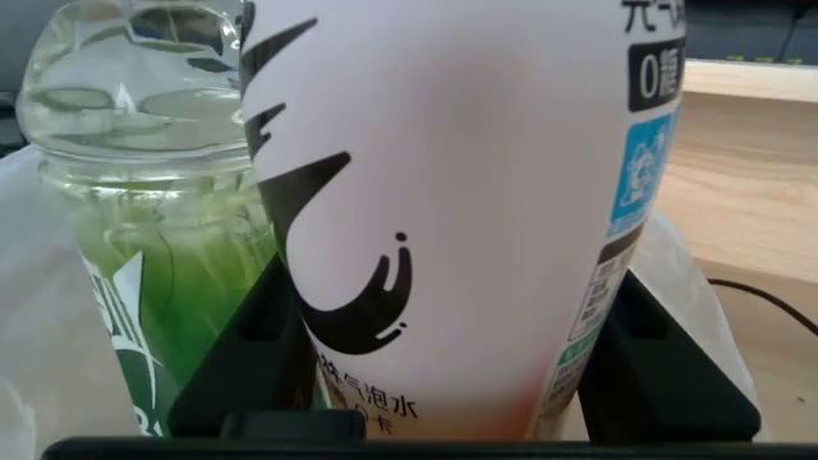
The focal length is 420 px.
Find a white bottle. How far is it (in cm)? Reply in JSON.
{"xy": [458, 120], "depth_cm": 5.0}
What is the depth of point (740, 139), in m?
0.318
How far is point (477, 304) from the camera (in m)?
0.063
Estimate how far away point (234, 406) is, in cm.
6.5
